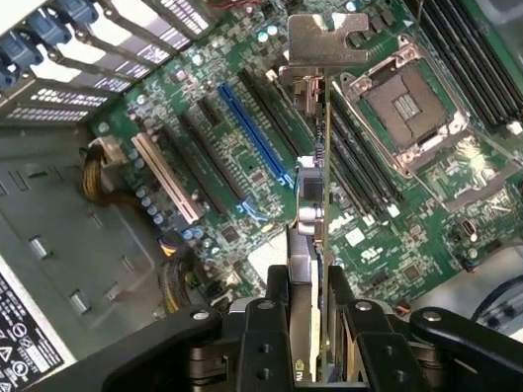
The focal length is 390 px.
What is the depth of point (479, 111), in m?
0.311
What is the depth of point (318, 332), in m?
0.132
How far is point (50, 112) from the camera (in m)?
0.273
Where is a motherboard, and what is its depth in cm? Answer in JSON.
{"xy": [425, 214], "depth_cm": 32.2}
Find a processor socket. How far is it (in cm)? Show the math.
Pixel: (407, 104)
Edge pixels: (378, 63), (437, 151)
Size in pixels = √((437 − 378)² + (151 − 63)²) = 106 px
Actual size ≈ 8.5 cm
Distance from the camera = focal length × actual size / size in pixels = 390 × 8.5 / 106 = 31.3 cm
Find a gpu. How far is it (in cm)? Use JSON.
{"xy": [314, 204], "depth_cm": 14.4}
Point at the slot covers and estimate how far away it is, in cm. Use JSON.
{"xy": [173, 12], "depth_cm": 25.0}
